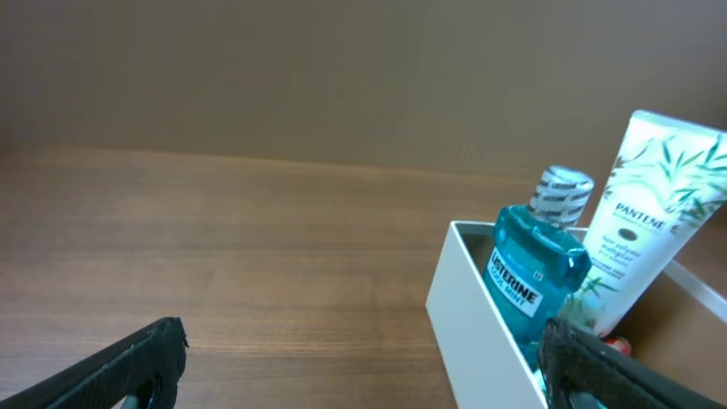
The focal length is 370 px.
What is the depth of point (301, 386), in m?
0.279
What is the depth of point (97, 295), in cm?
32.9
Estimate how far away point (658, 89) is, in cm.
60.8
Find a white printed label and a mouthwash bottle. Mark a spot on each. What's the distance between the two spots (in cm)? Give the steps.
White printed label: at (520, 294), depth ≈ 27.1 cm
Mouthwash bottle: at (539, 265), depth ≈ 25.2 cm
Difference across the image ≈ 2.5 cm
Depth difference = 27.1 - 25.2 = 1.9 cm
Straight-line distance = sqrt(difference across the image^2 + depth difference^2) = sqrt(2.5^2 + 1.9^2) = 3.1 cm
